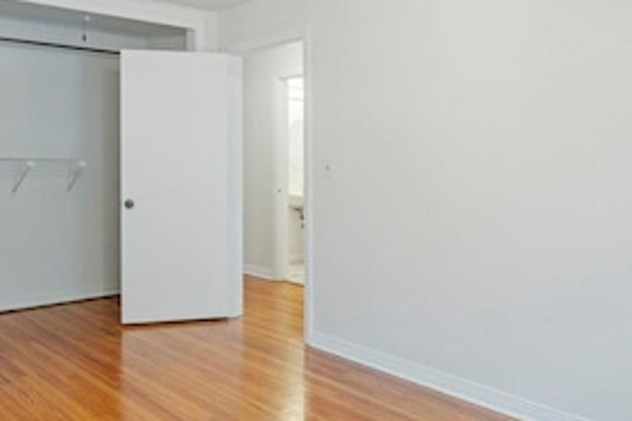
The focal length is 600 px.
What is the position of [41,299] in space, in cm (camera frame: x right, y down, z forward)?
(-242, 78, 502)

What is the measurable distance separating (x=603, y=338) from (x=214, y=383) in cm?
195

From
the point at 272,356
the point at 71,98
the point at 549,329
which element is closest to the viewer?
the point at 549,329

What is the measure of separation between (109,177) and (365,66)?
288 centimetres

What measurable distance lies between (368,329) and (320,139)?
1265 millimetres

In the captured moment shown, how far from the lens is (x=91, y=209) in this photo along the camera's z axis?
5.31 meters

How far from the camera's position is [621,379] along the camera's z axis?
2.84m

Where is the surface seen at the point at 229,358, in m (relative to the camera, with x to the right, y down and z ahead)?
(-0.57, 0.94, 3.81)

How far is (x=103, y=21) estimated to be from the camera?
4908mm

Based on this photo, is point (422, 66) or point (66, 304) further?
point (66, 304)

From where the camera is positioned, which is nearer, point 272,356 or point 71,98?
point 272,356

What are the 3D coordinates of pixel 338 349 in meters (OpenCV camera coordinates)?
(0.11, 0.90, 3.99)

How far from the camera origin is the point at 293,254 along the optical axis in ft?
22.3

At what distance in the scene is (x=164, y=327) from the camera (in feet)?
14.7

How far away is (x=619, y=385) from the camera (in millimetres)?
2847

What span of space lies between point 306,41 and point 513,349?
7.56 feet

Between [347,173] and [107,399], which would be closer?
[107,399]

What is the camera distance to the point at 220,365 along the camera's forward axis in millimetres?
3676

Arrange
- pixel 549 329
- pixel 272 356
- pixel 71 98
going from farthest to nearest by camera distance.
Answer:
pixel 71 98
pixel 272 356
pixel 549 329

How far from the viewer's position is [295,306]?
5.22m

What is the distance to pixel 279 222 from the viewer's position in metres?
6.22

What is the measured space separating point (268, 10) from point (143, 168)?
1506mm

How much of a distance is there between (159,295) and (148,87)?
160 centimetres
